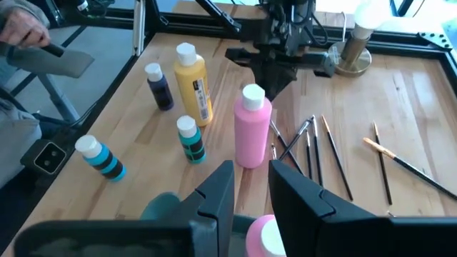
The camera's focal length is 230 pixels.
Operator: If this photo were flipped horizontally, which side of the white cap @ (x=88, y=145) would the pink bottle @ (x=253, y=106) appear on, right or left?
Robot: Left.
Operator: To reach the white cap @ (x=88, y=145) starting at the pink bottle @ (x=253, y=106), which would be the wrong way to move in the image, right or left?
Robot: Right.
